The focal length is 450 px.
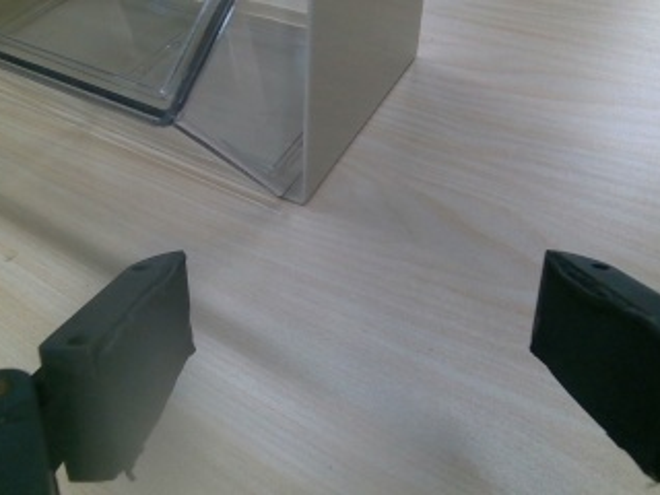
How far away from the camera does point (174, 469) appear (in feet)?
0.462

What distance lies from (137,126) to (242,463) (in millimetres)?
179

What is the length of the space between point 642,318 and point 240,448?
12.0cm

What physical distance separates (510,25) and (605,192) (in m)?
0.134

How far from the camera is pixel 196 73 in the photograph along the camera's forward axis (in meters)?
0.114

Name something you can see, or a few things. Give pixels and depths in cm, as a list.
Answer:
- drawer (91, 40): 28.4 cm

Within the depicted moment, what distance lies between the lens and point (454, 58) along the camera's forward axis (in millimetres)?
257

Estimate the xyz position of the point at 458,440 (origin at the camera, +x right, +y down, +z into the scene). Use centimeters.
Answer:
(4.1, 6.1, 14.3)

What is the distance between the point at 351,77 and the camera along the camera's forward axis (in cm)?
19.4

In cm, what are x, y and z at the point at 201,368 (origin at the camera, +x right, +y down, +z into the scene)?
(-4.6, 4.3, 16.0)

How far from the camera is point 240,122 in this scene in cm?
23.1

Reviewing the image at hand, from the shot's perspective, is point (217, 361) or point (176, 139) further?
point (176, 139)

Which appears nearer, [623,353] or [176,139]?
[623,353]

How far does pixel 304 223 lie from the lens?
19.5 cm

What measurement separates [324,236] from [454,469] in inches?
3.89

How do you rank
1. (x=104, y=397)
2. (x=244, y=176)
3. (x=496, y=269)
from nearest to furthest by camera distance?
(x=104, y=397) < (x=496, y=269) < (x=244, y=176)

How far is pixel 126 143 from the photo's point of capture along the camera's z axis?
0.229 metres

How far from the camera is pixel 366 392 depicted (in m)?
0.152
